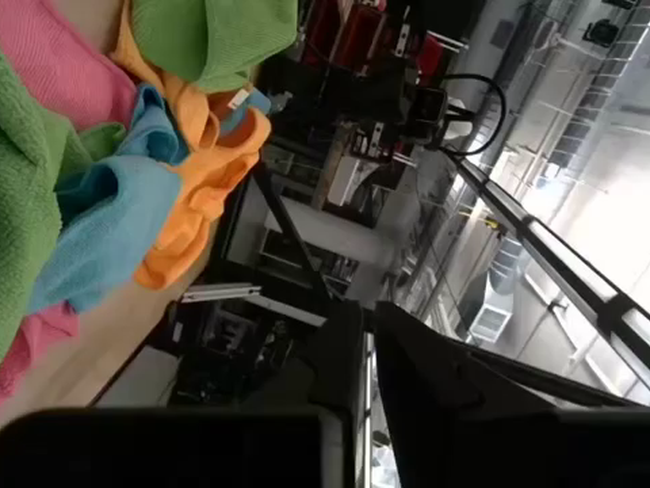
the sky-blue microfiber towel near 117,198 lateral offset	Left by 12 cm
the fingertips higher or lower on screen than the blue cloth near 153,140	Lower
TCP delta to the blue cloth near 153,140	Left by 14 cm; up by 2 cm; forward by 23 cm
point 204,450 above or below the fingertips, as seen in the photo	Below
